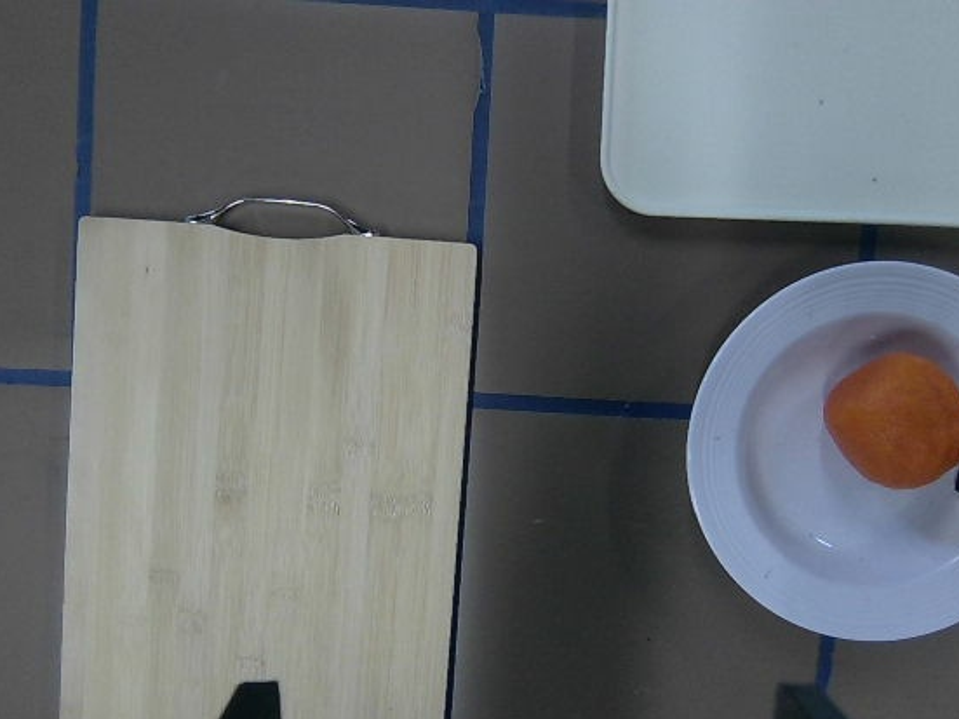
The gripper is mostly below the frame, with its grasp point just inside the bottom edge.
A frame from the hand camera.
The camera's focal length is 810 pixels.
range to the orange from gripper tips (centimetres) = 38
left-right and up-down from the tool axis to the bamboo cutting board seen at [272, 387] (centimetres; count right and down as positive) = -13, -4
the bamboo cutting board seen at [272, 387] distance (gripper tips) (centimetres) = 37
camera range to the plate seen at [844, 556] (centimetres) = 50
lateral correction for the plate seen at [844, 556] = right
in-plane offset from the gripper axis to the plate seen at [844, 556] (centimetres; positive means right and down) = 23, 6
